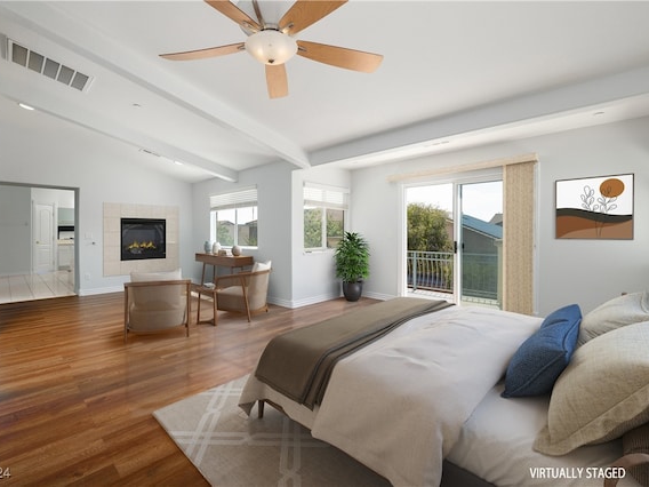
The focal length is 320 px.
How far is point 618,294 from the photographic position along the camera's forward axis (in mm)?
3934

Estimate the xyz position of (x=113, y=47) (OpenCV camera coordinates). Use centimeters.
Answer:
(-202, -188, 296)

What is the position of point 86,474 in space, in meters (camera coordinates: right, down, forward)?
(-1.26, 1.22, 1.62)

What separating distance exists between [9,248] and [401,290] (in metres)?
10.2

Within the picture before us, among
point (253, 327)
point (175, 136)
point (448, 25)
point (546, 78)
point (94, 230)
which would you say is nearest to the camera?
point (448, 25)

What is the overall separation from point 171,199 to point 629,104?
26.6 ft

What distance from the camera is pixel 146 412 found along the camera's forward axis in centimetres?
222

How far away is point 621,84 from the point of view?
111 inches

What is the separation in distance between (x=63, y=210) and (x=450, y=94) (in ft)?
38.2

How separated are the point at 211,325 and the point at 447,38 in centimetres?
416

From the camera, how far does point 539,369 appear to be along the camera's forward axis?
4.63 ft

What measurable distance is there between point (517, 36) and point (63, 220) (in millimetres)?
12345

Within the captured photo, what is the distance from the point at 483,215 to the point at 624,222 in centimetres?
157

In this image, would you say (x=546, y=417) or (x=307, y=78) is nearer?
(x=546, y=417)

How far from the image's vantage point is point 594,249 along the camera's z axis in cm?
404

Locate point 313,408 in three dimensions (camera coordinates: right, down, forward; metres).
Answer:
(-0.06, 0.88, 1.69)

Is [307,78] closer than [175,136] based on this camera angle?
Yes

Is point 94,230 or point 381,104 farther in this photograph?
point 94,230

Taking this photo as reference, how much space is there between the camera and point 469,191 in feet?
16.9

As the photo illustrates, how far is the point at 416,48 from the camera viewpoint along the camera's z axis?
268 cm

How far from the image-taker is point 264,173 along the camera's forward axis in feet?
19.7

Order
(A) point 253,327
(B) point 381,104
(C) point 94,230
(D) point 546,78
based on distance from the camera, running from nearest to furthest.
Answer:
(D) point 546,78, (B) point 381,104, (A) point 253,327, (C) point 94,230

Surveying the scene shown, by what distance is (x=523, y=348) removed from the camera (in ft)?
5.27
